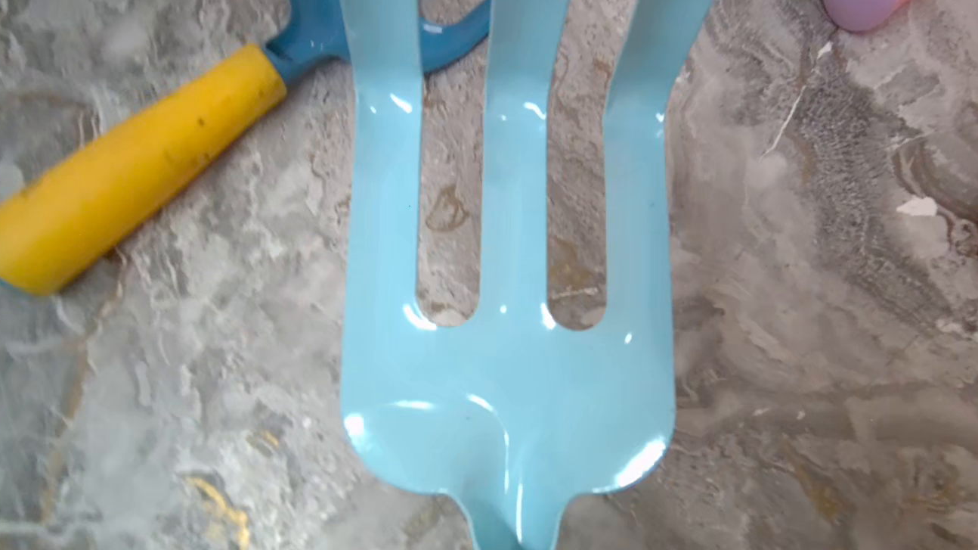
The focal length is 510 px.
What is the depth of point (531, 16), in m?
0.109
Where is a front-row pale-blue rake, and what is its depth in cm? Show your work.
Location: (507, 411)
Edges: (342, 352), (673, 383)
Apparent span = √((673 − 342)² + (383 − 352)²) = 332 px
Real span ≈ 7.0 cm
Depth = focal length × real span ÷ apparent span = 510 × 7.0 ÷ 332 = 10.8 cm
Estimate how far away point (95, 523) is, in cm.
15.1
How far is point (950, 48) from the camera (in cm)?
18.5
